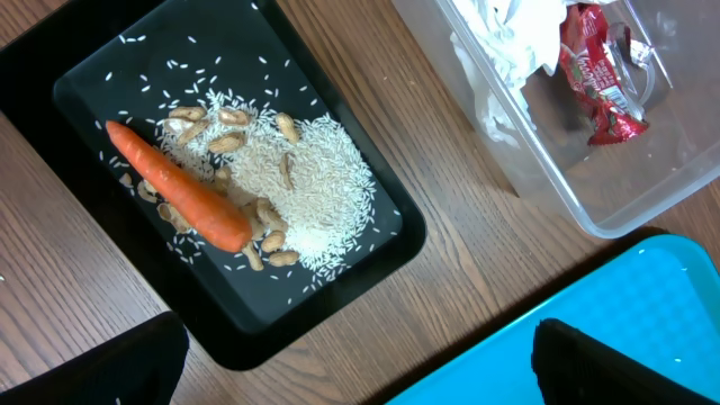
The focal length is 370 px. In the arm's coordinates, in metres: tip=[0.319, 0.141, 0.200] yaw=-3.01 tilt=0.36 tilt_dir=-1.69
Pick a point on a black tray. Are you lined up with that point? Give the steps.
Black tray: pixel (86, 24)
Where the gripper would land: (337, 218)
Offset right in the picture: about -0.175 m
Offset up in the picture: about 0.138 m
Picture right, in the arm's axes = (cos(yaw), sin(yaw)) = (cos(-3.01), sin(-3.01)) = (-0.991, -0.131)
Picture up, in the arm's axes = (-sin(yaw), cos(yaw)) = (0.131, -0.991)
Move = offset right * picture right + offset up * picture up = -0.175 * (-0.991, -0.131) + 0.138 * (0.131, -0.991) = (0.192, -0.114) m
Goal = tip + move = (0.319, 0.141) + (0.192, -0.114) = (0.511, 0.027) m
Distance to move = sqrt(0.192^2 + (-0.114)^2) = 0.223 m
Lined up (within 0.02 m)? 0.223 >= 0.02, so no
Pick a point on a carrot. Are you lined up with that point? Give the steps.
Carrot: pixel (218, 221)
Where the gripper would land: (337, 218)
Offset right in the picture: about -0.086 m
Offset up in the picture: about 0.002 m
Picture right, in the arm's axes = (cos(yaw), sin(yaw)) = (cos(-3.01), sin(-3.01)) = (-0.991, -0.131)
Picture up, in the arm's axes = (-sin(yaw), cos(yaw)) = (0.131, -0.991)
Move = offset right * picture right + offset up * picture up = -0.086 * (-0.991, -0.131) + 0.002 * (0.131, -0.991) = (0.085, 0.009) m
Goal = tip + move = (0.319, 0.141) + (0.085, 0.009) = (0.404, 0.150) m
Distance to move = sqrt(0.085^2 + 0.009^2) = 0.085 m
Lined up (within 0.02 m)? 0.085 >= 0.02, so no
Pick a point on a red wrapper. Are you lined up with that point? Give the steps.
Red wrapper: pixel (613, 111)
Where the gripper would land: (337, 218)
Offset right in the picture: about 0.182 m
Offset up in the picture: about 0.081 m
Picture right, in the arm's axes = (cos(yaw), sin(yaw)) = (cos(-3.01), sin(-3.01)) = (-0.991, -0.131)
Picture up, in the arm's axes = (-sin(yaw), cos(yaw)) = (0.131, -0.991)
Move = offset right * picture right + offset up * picture up = 0.182 * (-0.991, -0.131) + 0.081 * (0.131, -0.991) = (-0.170, -0.104) m
Goal = tip + move = (0.319, 0.141) + (-0.170, -0.104) = (0.149, 0.037) m
Distance to move = sqrt((-0.170)^2 + (-0.104)^2) = 0.199 m
Lined up (within 0.02 m)? 0.199 >= 0.02, so no
